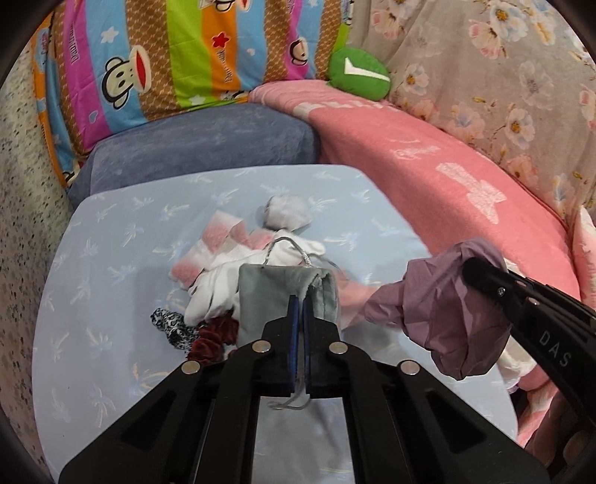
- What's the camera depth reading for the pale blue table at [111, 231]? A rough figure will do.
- 28 cm.
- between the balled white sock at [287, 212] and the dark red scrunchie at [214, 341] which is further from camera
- The balled white sock, it's more distant.
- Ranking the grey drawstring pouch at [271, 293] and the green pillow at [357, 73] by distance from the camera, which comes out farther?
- The green pillow, it's more distant.
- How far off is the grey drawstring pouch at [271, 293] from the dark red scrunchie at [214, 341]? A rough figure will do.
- Somewhere around 9 cm.
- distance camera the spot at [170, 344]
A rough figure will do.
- The camera is 20 cm from the spot at [170, 344].
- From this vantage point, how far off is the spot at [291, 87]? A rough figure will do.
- Its depth is about 81 cm.
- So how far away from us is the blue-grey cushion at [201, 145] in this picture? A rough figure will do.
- The camera is 51 cm from the blue-grey cushion at [201, 145].
